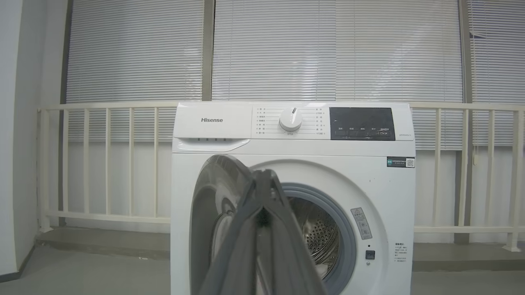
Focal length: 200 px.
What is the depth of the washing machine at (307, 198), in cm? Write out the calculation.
Actual size ≈ 57.1 cm
Edges: (171, 198), (414, 198)
Size in the image = 414 - 171 = 243 px
Distance = focal length × actual size / size in the image = 200 × 57.1 / 243 = 47.0 cm
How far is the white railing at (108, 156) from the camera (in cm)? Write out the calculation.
Actual size ≈ 68.2 cm
Edges: (107, 103), (110, 220)
Size in the image = √((110 - 107)² + (220 - 103)²) = 117 px
Distance = focal length × actual size / size in the image = 200 × 68.2 / 117 = 116.6 cm
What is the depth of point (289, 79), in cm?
116.0
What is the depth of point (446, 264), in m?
1.166
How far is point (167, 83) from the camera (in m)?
1.180
